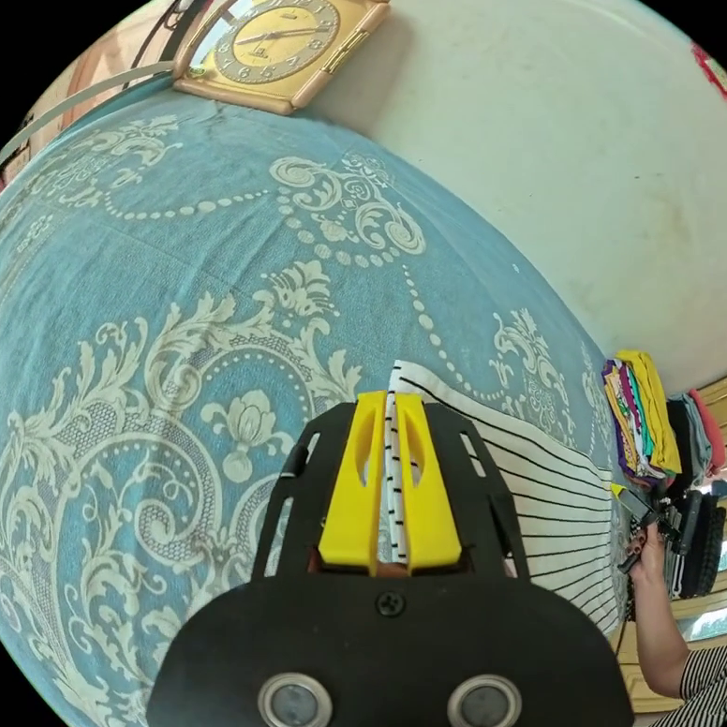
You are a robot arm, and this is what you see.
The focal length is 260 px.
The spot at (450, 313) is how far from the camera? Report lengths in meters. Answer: 0.434 meters or so.
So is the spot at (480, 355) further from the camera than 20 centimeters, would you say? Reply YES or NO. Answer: YES
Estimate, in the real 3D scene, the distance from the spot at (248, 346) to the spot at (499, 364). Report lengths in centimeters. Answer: I'd say 41.3 centimeters.
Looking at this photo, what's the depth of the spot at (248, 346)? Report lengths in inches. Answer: Maybe 10.0 inches.
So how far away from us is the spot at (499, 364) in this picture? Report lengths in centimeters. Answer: Approximately 44.5 centimeters.
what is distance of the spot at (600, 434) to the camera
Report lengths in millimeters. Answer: Somewhere near 624 millimeters.
